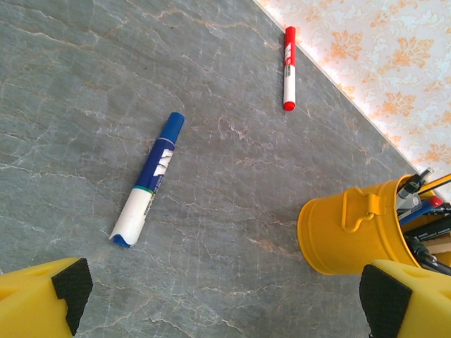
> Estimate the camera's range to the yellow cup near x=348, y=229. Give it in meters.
about 0.256m
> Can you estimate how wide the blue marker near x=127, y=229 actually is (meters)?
about 0.018m
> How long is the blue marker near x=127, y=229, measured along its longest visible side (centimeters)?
about 12.9cm
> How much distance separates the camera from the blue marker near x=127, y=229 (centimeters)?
about 20.7cm
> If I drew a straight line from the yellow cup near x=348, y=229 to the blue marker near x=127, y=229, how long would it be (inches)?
about 7.7in
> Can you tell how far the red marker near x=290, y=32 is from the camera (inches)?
about 16.3in
